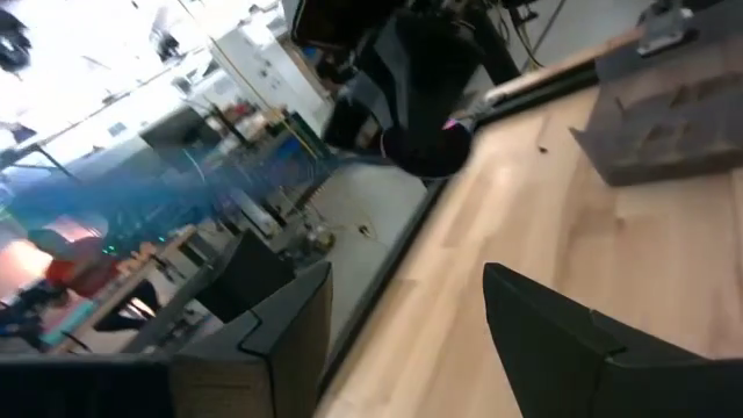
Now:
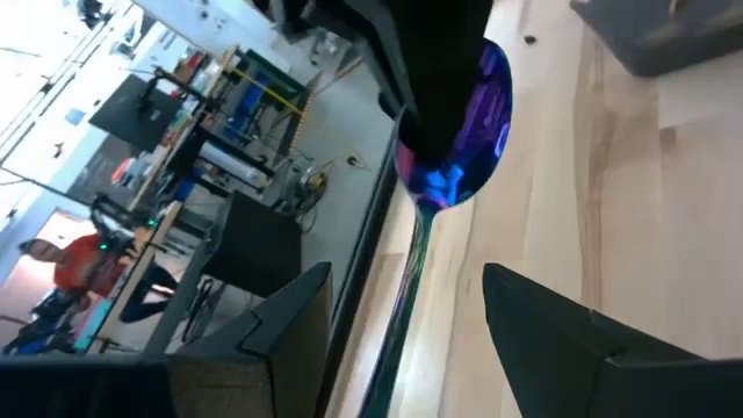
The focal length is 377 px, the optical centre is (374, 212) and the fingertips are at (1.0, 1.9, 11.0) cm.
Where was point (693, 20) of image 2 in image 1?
[647, 157]
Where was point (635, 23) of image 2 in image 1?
[613, 153]
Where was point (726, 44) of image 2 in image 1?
[663, 176]
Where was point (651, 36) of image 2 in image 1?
[621, 162]
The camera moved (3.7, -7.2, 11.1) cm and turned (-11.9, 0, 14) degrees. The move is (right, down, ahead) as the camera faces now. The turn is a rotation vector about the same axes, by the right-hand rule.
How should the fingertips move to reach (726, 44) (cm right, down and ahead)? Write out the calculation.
Same point in image 1: (663, 176)
Lens distortion: small
Corrected for the turn = (663, 176) rotated by (11.9, 0, -14) degrees = (653, 20)
Disparity in x = 653 - 726 = -73 px
Pixels from centre = 653 - 374 = 279 px
Depth = (focal length * move right - pixels from centre * move ahead) / disparity = (377 * 3.7 - 279 * 11.1) / (-73) = (1394.9 - 3096.9) / (-73) = -1702 / (-73) = 23.3 cm
Right of the camera: about 21.9 cm
Down from the camera: about -10.5 cm
From the fingertips = (right, down, depth) - fingertips = (21.9, -10.5, 23.3) - (1.0, 1.9, 11.0) = (20.9, -12.4, 12.3) cm
Would the fingertips close on that exact spot? no
